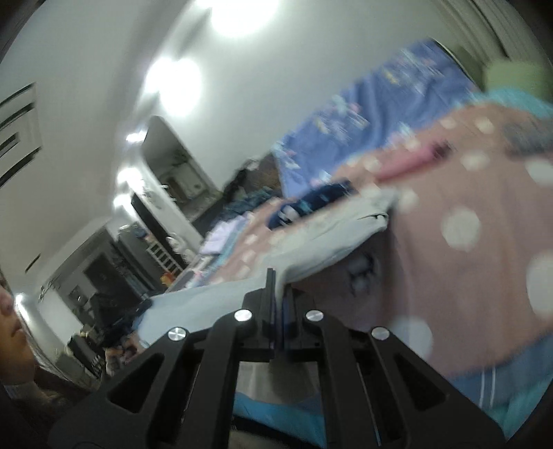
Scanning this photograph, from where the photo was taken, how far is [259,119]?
1.694 metres

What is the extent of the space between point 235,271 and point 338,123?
1.073 meters

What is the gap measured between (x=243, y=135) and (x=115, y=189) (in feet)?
10.802

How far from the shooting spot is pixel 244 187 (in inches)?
74.71

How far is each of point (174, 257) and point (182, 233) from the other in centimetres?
116.1

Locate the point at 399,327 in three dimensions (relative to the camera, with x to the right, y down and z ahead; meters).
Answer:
(0.155, 0.137, 0.211)

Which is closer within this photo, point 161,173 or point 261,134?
point 261,134

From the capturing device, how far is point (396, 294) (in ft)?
0.837

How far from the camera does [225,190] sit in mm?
2038

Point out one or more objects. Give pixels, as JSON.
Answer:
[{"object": "garment", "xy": [328, 241]}]

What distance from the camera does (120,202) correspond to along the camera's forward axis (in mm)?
3932

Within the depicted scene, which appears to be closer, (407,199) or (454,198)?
(454,198)

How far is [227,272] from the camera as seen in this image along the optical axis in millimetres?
915

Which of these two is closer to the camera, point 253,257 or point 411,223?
point 411,223

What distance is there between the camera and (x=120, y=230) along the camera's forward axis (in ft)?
13.462

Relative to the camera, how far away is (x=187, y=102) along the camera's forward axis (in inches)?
75.20

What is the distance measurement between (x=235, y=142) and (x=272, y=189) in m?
0.675

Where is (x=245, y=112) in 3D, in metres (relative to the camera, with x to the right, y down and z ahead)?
(-0.277, -0.943, 1.713)
